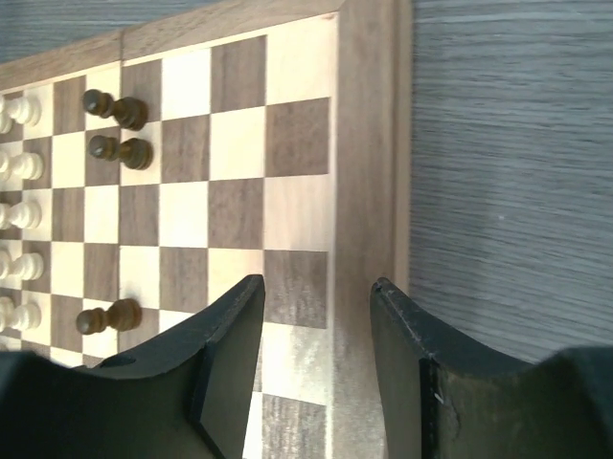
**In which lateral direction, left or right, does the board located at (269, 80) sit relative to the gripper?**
left

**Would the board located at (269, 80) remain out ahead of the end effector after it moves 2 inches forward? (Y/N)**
Y

